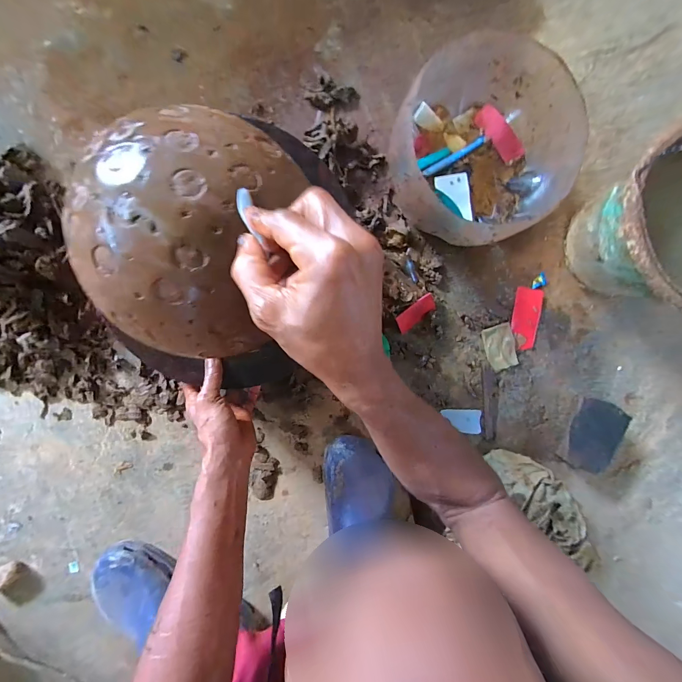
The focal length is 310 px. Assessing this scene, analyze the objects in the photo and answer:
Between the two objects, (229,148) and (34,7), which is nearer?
(229,148)

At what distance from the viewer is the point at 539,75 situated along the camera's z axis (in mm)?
425

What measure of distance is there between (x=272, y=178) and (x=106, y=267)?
139mm

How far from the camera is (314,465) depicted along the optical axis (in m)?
0.522

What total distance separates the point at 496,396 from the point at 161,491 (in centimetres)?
57.6

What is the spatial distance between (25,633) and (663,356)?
1147 mm

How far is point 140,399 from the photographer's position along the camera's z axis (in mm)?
487

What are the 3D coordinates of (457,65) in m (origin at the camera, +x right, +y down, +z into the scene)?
(0.156, -0.370, 0.421)

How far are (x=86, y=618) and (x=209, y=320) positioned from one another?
0.611m

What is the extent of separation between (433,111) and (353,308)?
46.9 centimetres

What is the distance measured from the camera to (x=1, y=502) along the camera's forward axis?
0.479m

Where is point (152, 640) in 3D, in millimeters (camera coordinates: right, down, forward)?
(-170, 269, 282)

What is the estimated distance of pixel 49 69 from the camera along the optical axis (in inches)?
17.47

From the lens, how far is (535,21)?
0.513 metres

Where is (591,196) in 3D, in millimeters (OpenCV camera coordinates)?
(424, -246, 533)

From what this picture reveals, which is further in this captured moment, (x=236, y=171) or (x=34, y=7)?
(x=34, y=7)

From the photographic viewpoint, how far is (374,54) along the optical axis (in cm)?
48.6

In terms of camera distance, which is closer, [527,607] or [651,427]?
[527,607]

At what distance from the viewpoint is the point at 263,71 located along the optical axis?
0.475 meters

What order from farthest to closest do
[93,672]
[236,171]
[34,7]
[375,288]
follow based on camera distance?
[93,672], [34,7], [236,171], [375,288]

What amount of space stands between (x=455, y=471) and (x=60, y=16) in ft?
2.549

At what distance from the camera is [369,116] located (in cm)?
49.8

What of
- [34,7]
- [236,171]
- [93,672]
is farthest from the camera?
[93,672]
